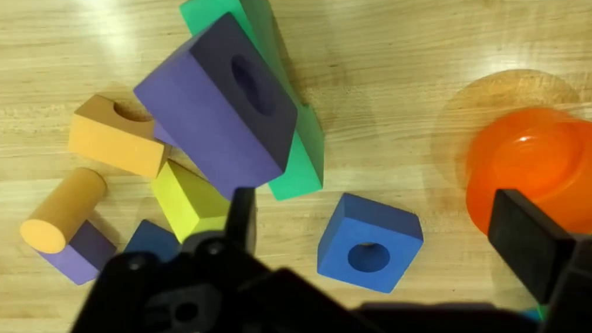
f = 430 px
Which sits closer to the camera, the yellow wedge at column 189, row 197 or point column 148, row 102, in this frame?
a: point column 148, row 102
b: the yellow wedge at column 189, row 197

a

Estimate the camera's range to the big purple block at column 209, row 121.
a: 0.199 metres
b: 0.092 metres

a

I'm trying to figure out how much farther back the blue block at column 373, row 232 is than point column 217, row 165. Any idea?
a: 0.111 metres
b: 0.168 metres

b

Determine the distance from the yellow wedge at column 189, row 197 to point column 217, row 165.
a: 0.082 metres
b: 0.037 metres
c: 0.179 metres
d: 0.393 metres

c

